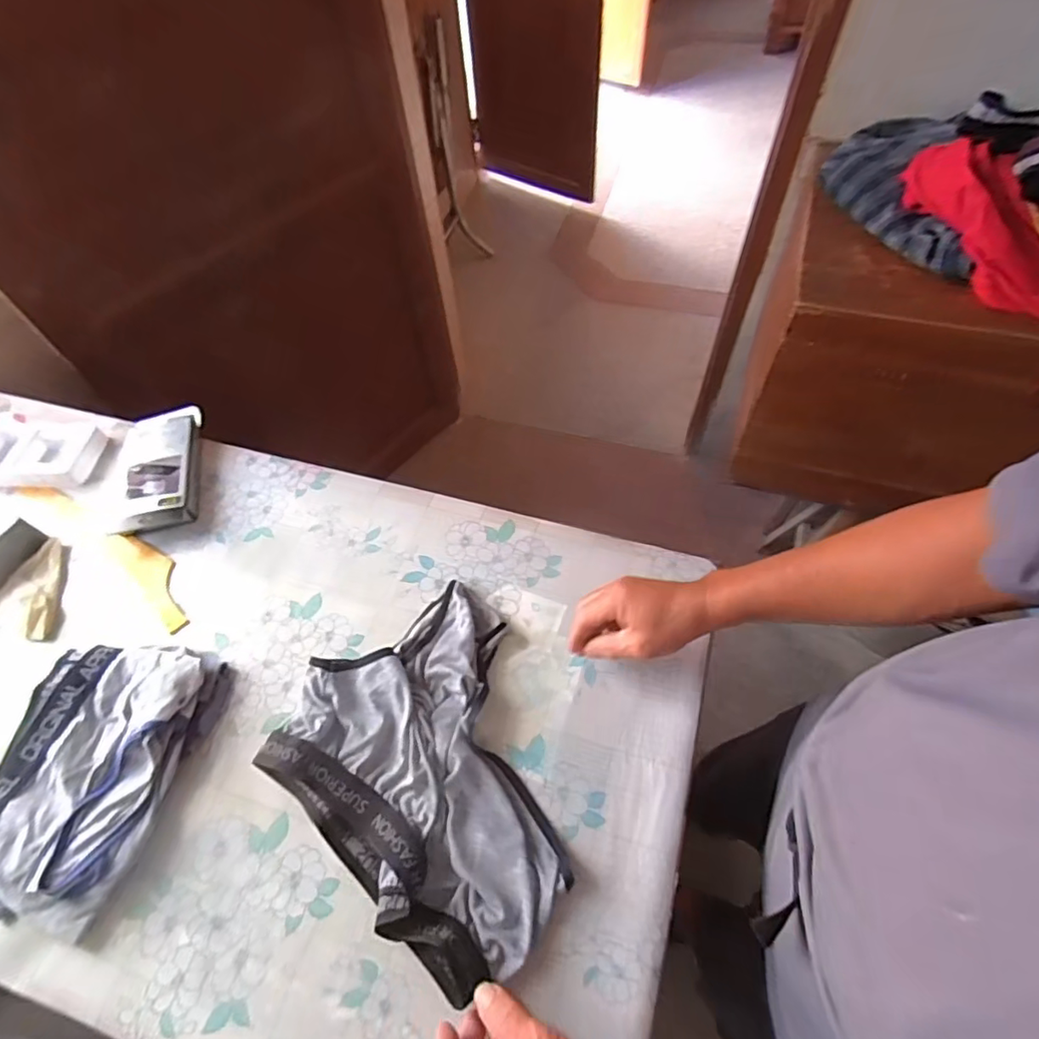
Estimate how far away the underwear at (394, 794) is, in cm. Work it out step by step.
Opposite edges: (313, 656), (529, 956)
True size ≈ 36.5 cm
Size in pixels = √((529 - 313)² + (956 - 656)²) = 370 px
Focal length ≈ 560 px
Distance from the camera = focal length · true size / size in pixels = 560 · 36.5 / 370 = 55.2 cm
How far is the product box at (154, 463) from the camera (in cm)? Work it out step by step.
Opposite edges: (155, 415), (155, 531)
True size ≈ 16.0 cm
Size in pixels = 531 - 415 = 116 px
Distance from the camera = focal length · true size / size in pixels = 560 · 16.0 / 116 = 77.2 cm
